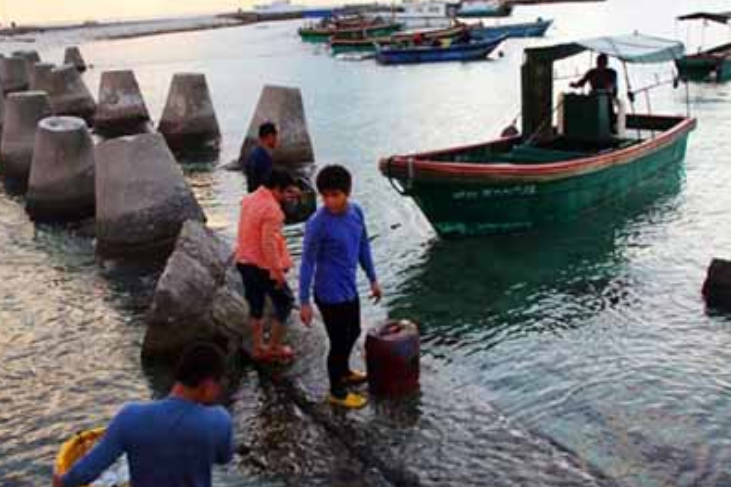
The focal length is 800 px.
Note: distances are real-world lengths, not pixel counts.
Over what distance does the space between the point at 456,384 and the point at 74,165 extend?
1034cm

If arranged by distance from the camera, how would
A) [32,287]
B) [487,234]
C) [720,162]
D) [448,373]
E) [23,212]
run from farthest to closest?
[720,162]
[23,212]
[487,234]
[32,287]
[448,373]

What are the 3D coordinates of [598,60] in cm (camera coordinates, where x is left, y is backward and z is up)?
(-477, -1625, 374)

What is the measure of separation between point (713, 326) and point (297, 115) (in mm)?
13326

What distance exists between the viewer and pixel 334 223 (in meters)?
6.60

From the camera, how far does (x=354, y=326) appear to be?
697 cm

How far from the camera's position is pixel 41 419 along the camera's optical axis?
7456mm

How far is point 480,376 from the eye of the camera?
8.45 meters

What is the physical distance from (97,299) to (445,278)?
498 centimetres

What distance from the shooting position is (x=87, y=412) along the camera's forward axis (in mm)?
7561

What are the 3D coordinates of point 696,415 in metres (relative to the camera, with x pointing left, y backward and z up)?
(-3.19, -7.61, -1.66)

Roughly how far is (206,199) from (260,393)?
1073 centimetres

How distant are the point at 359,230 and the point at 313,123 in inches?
979

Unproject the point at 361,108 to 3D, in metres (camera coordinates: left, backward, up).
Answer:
(0.15, -34.82, 5.88)

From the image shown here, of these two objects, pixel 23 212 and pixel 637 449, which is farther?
pixel 23 212

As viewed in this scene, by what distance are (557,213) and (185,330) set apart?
7.90 m

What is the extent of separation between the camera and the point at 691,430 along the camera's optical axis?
732 cm

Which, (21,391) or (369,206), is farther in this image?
(369,206)

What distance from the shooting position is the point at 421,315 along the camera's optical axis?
10493 mm

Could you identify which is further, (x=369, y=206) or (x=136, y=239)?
(x=369, y=206)

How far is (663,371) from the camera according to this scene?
8628 mm

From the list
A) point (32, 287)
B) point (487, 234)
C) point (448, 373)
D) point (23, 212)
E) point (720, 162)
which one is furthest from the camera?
point (720, 162)

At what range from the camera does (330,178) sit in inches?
249
